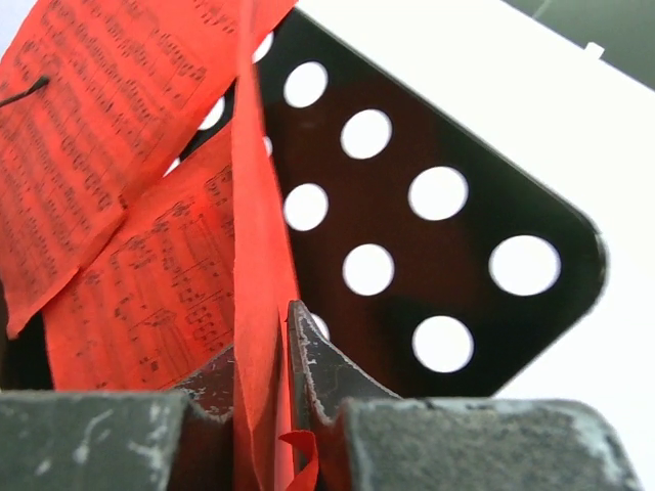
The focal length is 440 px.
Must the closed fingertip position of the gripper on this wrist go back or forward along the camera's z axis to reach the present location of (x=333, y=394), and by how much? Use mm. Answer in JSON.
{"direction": "back", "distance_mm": 73}

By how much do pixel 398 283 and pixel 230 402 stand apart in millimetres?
127

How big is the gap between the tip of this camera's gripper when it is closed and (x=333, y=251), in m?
0.059

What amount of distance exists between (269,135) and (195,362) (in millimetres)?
120

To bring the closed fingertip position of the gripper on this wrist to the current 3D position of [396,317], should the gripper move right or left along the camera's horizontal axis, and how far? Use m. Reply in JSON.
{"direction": "right", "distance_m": 0.043}

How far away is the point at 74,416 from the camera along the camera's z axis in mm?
31

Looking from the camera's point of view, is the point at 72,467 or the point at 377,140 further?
the point at 377,140

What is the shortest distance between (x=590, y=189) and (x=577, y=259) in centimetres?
44.4

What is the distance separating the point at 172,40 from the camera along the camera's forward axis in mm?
251

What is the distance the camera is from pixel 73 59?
29.3 cm

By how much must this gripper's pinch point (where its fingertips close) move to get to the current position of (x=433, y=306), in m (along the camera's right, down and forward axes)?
(0.057, 0.003, 0.033)

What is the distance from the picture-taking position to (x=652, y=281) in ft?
1.727

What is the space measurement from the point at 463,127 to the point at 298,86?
0.083 meters

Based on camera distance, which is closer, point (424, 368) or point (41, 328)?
point (424, 368)

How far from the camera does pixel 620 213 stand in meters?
0.531

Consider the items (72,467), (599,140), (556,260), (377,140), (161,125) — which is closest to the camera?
(72,467)

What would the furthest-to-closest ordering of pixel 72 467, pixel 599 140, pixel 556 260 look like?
pixel 599 140
pixel 556 260
pixel 72 467

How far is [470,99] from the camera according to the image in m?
0.577

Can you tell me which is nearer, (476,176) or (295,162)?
(476,176)

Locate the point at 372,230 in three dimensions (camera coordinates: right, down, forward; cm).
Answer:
(1.9, -0.6, 19.5)

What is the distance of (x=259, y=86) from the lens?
0.750ft

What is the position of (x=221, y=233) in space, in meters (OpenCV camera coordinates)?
(-0.055, -0.006, 0.224)

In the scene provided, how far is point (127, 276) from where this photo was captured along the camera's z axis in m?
0.240

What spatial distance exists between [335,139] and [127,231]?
13.2 cm

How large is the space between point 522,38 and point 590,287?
0.500 m

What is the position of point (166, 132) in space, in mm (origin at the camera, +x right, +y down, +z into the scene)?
(-91, -64, 244)

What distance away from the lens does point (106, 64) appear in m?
0.272
